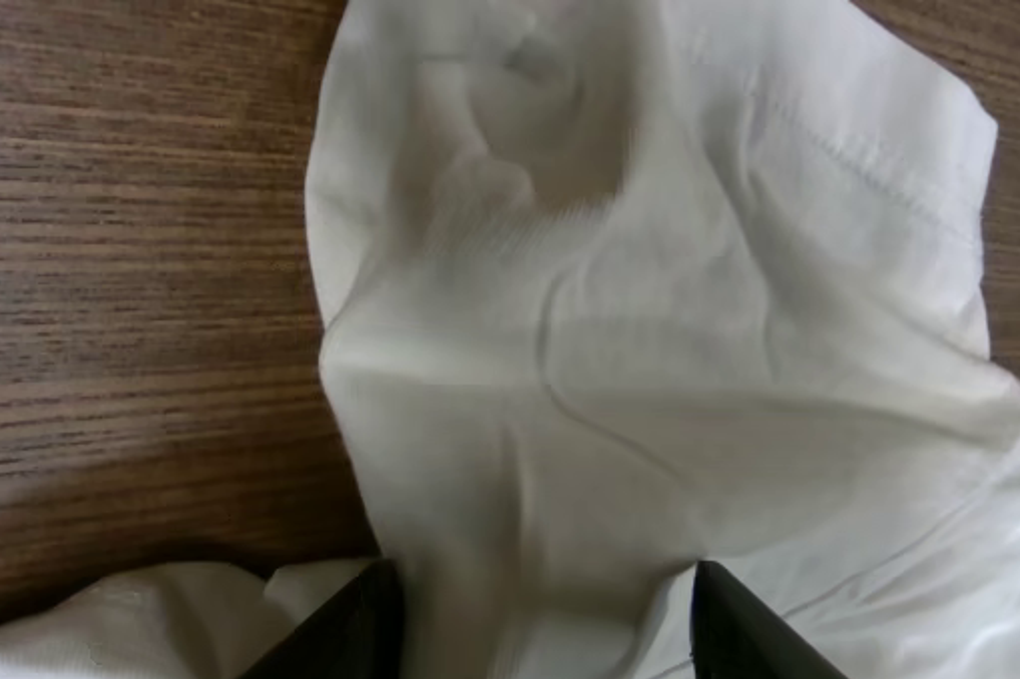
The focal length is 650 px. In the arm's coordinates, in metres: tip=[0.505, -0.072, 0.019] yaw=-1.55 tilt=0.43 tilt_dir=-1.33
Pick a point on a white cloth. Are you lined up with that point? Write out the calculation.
White cloth: pixel (664, 377)
Spot straight below the gripper: (496, 515)
Error right in the image ≈ 0.035 m
Error up in the image ≈ 0.018 m
Image right, in the arm's axes = (cos(yaw), sin(yaw)) = (cos(-1.55), sin(-1.55)) = (0.021, -1.000)
Image up, in the arm's axes = (-sin(yaw), cos(yaw)) = (1.000, 0.021)
Move = error right × image right + error up × image up = 0.035 × (0.021, -1.000) + 0.018 × (1.000, 0.021) = (0.019, -0.035) m
Target = tip + move = (0.505, -0.072) + (0.019, -0.035) = (0.524, -0.107) m
Distance to move = √(0.019² + (-0.035)²) = 0.040 m
Lined up (within 0.02 m)? 0.040 ≥ 0.02, so no
